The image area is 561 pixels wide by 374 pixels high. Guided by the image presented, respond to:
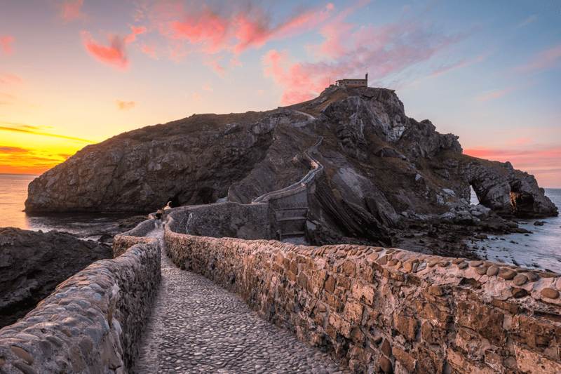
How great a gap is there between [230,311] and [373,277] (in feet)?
15.8

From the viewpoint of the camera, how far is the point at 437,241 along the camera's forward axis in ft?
117

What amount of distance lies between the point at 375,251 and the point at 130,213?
76.0m

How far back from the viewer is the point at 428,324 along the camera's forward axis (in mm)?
3371

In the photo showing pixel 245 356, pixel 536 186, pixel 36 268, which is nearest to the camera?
pixel 245 356

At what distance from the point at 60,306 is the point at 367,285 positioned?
3.76 m

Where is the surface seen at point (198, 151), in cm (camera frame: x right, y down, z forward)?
(-2224, -973, 7662)

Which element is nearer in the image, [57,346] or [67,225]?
[57,346]

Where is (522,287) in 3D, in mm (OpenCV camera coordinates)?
(2226, 924, 2594)

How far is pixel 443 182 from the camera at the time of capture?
65.9 meters

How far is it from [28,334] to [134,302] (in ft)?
11.2

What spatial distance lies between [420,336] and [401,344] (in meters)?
0.34

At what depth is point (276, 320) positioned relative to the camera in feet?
21.1

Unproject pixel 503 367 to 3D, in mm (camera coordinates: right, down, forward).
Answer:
(2152, 1742, 2721)

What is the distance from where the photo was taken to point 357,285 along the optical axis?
172 inches

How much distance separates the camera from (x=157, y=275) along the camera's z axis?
958 cm

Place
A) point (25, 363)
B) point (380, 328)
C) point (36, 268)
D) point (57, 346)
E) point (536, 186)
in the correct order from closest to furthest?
point (25, 363)
point (57, 346)
point (380, 328)
point (36, 268)
point (536, 186)

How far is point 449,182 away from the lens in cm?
6762

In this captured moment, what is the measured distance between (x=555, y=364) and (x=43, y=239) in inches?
791

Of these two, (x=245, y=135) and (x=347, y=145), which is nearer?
(x=347, y=145)

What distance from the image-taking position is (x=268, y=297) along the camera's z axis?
6801 mm

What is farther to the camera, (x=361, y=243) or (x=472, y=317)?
(x=361, y=243)

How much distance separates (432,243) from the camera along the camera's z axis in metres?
34.8
